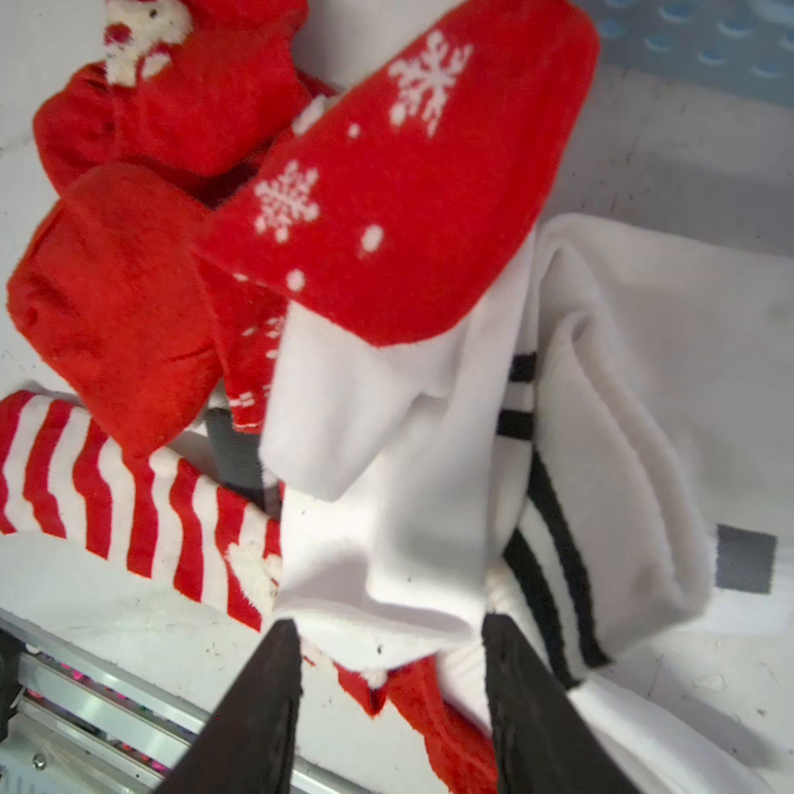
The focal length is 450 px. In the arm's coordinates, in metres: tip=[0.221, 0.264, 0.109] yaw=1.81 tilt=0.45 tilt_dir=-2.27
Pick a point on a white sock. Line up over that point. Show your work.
White sock: pixel (385, 552)
Where the gripper would land: (416, 583)
Gap right in the picture ~ -0.009 m
Gap up in the picture ~ 0.006 m
Picture right, in the arm's axes = (cos(yaw), sin(yaw)) = (cos(1.81), sin(1.81)) = (-0.237, 0.972)
Picture up, in the arm's axes = (-sin(yaw), cos(yaw)) = (-0.972, -0.237)
Move = gap right * picture right + gap up * picture up = -0.009 * (-0.237, 0.972) + 0.006 * (-0.972, -0.237) = (-0.004, -0.010) m
Goal = tip + move = (0.221, 0.264) + (-0.004, -0.010) = (0.217, 0.254) m
Distance to move = sqrt((-0.004)**2 + (-0.010)**2) = 0.011 m
Lined up before the move (within 0.02 m)? 0.011 < 0.02, so yes
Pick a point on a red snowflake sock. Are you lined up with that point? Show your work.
Red snowflake sock: pixel (385, 213)
Where the gripper would land: (416, 583)
Gap right in the picture ~ -0.004 m
Gap up in the picture ~ 0.084 m
Picture right, in the arm's axes = (cos(yaw), sin(yaw)) = (cos(1.81), sin(1.81)) = (-0.237, 0.972)
Picture up, in the arm's axes = (-sin(yaw), cos(yaw)) = (-0.972, -0.237)
Move = gap right * picture right + gap up * picture up = -0.004 * (-0.237, 0.972) + 0.084 * (-0.972, -0.237) = (-0.081, -0.024) m
Goal = tip + move = (0.221, 0.264) + (-0.081, -0.024) = (0.140, 0.240) m
Distance to move = sqrt((-0.081)**2 + (-0.024)**2) = 0.084 m
Lined up (within 0.02 m)? 0.084 >= 0.02, so no
